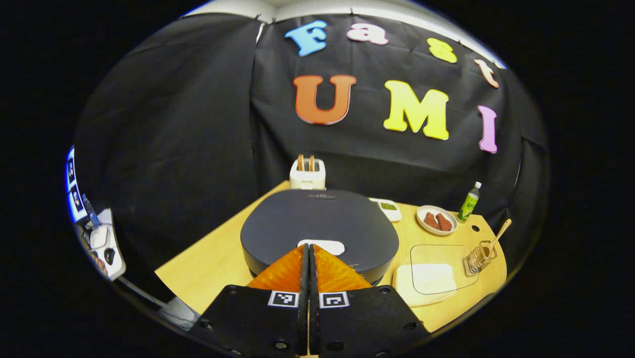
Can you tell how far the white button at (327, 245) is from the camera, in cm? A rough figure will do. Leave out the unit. 16
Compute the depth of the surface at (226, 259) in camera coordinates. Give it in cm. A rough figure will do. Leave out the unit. 31
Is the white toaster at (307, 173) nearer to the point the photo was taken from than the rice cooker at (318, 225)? no
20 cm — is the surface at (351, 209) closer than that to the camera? no
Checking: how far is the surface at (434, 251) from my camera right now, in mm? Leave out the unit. 353
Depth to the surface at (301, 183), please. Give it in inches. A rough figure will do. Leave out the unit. 20
